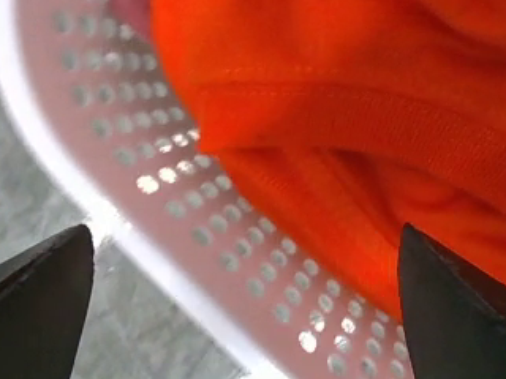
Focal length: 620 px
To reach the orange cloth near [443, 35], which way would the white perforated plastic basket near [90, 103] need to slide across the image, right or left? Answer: right
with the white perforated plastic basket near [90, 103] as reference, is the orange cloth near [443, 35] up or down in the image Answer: up
